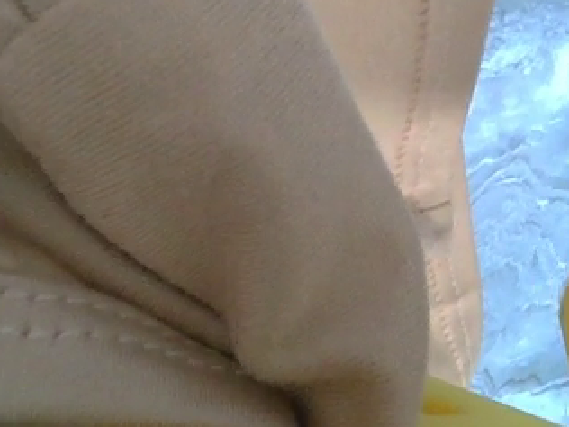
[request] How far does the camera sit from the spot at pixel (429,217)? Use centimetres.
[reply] I'd say 18.3 centimetres.
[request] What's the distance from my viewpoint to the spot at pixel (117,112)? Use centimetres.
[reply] The depth is 6.7 centimetres.
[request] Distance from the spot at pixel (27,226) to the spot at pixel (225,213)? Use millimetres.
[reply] 24 millimetres
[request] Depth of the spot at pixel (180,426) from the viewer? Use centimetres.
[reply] The camera is 7.5 centimetres from the spot at pixel (180,426).
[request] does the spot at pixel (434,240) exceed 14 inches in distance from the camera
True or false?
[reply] false
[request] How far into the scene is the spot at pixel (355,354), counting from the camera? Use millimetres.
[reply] Roughly 66 millimetres.
